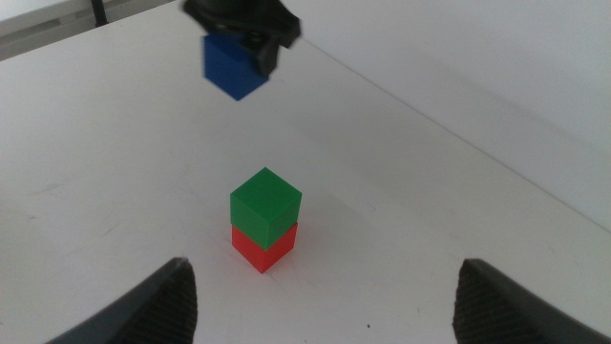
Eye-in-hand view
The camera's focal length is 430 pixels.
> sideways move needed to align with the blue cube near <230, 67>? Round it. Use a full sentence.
The left-right offset of the blue cube near <230, 67> with respect to the end effector is 7 cm to the left.
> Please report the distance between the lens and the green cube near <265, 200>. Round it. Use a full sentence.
The green cube near <265, 200> lies at roughly 41 cm from the camera.
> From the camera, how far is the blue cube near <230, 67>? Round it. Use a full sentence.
The range from the camera to the blue cube near <230, 67> is 38 cm.
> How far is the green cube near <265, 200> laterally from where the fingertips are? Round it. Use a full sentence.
The side-to-side move that centers the gripper on the green cube near <265, 200> is 5 cm to the left.
